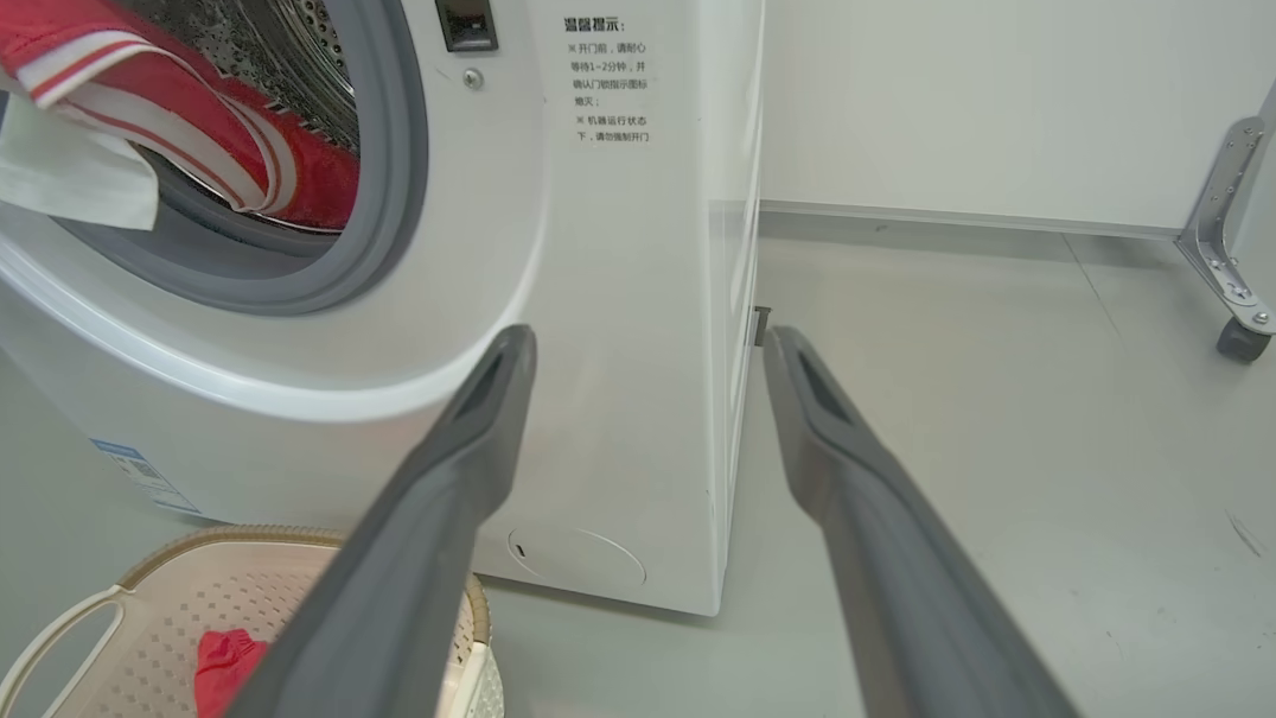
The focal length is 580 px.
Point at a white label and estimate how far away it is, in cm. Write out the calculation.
Pixel: (69, 172)
Endpoints: (66, 216), (89, 129)
Size in pixels = sqrt((89 - 66)^2 + (216 - 129)^2) = 90 px
Physical size ≈ 4.2 cm
Depth = focal length * physical size / size in pixels = 580 * 4.2 / 90 = 27.1 cm
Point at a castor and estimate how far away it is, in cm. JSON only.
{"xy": [1232, 331], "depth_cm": 64.2}
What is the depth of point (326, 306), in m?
0.35
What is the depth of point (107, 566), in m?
0.58
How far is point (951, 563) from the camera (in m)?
0.07
